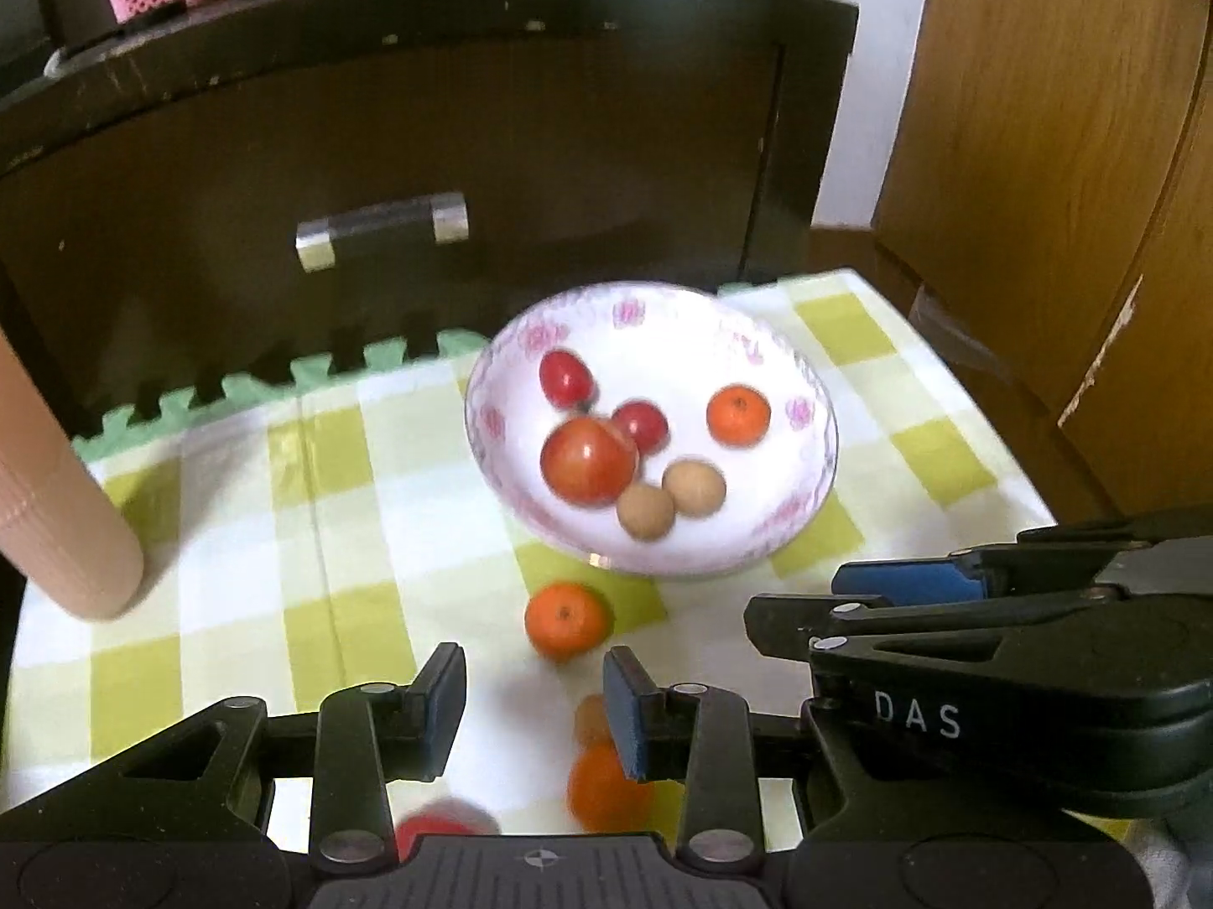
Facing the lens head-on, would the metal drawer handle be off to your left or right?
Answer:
right
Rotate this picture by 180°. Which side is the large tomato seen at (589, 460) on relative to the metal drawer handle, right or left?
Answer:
left
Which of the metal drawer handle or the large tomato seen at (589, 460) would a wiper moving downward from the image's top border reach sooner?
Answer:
the metal drawer handle
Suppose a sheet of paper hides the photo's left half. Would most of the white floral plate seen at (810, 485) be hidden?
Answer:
no
